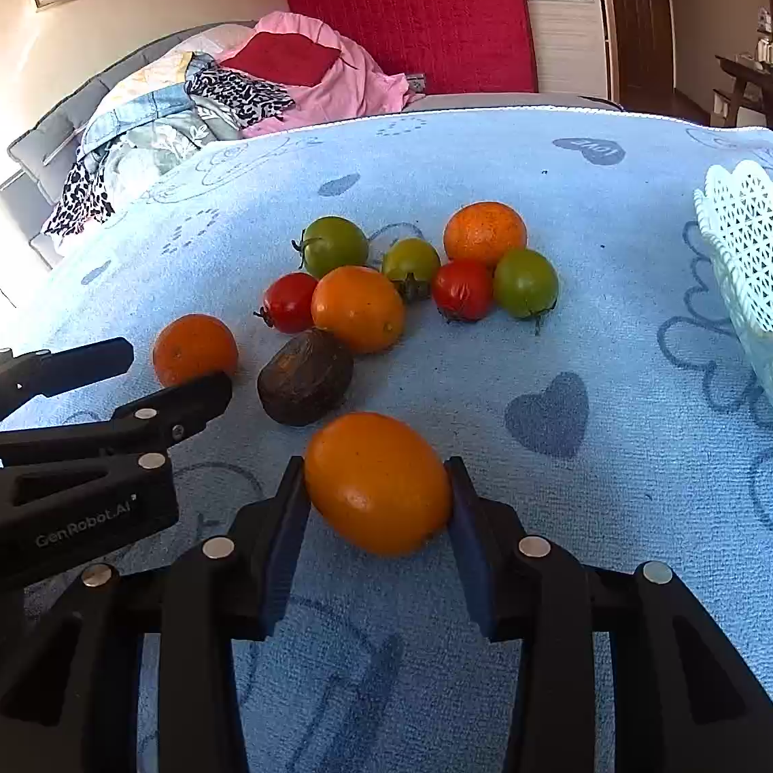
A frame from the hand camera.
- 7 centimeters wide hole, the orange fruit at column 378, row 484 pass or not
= Yes.
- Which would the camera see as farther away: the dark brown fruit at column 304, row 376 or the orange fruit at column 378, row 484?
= dark brown fruit
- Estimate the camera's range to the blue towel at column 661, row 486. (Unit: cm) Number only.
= 10.9
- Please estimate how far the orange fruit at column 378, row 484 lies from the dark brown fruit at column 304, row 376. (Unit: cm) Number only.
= 5.9
